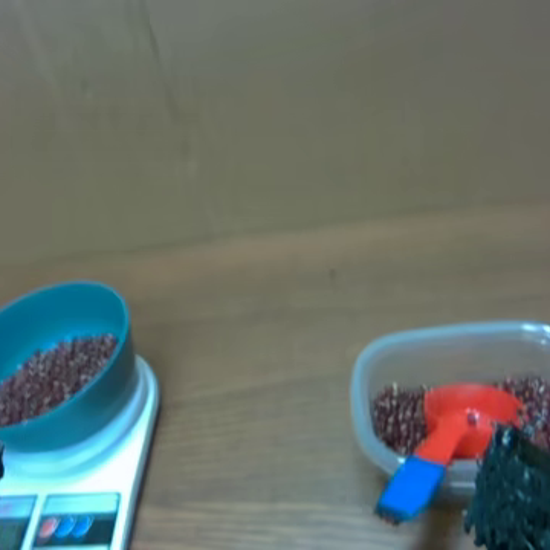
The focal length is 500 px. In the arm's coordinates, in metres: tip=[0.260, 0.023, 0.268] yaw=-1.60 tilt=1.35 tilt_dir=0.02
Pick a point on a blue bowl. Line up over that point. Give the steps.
Blue bowl: at (72, 310)
Spot straight below the gripper: below the picture
Gap right in the picture ≈ -0.220 m
Gap up in the picture ≈ 0.311 m
Picture right, in the arm's axes = (cos(yaw), sin(yaw)) = (cos(-1.60), sin(-1.60)) = (-0.029, -1.000)
Picture up, in the arm's axes = (-sin(yaw), cos(yaw)) = (1.000, -0.029)
Move = gap right × picture right + gap up × picture up = -0.220 × (-0.029, -1.000) + 0.311 × (1.000, -0.029) = (0.317, 0.211) m
Target = tip + move = (0.260, 0.023) + (0.317, 0.211) = (0.577, 0.234) m
Distance to move = √(0.317² + 0.211²) = 0.381 m
Already lined up (within 0.02 m)? 0.381 ≥ 0.02, so no
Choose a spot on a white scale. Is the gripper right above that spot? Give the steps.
White scale: at (61, 504)
Spot straight below the gripper: below the picture
Gap right in the picture ≈ -0.205 m
Gap up in the picture ≈ 0.142 m
Picture right, in the arm's axes = (cos(yaw), sin(yaw)) = (cos(-1.60), sin(-1.60)) = (-0.029, -1.000)
Picture up, in the arm's axes = (-sin(yaw), cos(yaw)) = (1.000, -0.029)
Move = gap right × picture right + gap up × picture up = -0.205 × (-0.029, -1.000) + 0.142 × (1.000, -0.029) = (0.148, 0.201) m
Target = tip + move = (0.260, 0.023) + (0.148, 0.201) = (0.408, 0.224) m
Distance to move = √(0.148² + 0.201²) = 0.250 m
Lined up (within 0.02 m)? 0.250 ≥ 0.02, so no
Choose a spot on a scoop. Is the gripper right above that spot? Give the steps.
Scoop: at (466, 407)
Spot straight below the gripper: below the picture
Gap right in the picture ≈ 0.110 m
Gap up in the picture ≈ 0.166 m
Picture right, in the arm's axes = (cos(yaw), sin(yaw)) = (cos(-1.60), sin(-1.60)) = (-0.029, -1.000)
Picture up, in the arm's axes = (-sin(yaw), cos(yaw)) = (1.000, -0.029)
Move = gap right × picture right + gap up × picture up = 0.110 × (-0.029, -1.000) + 0.166 × (1.000, -0.029) = (0.163, -0.115) m
Target = tip + move = (0.260, 0.023) + (0.163, -0.115) = (0.423, -0.092) m
Distance to move = √(0.163² + (-0.115)²) = 0.199 m
Lined up (within 0.02 m)? 0.199 ≥ 0.02, so no
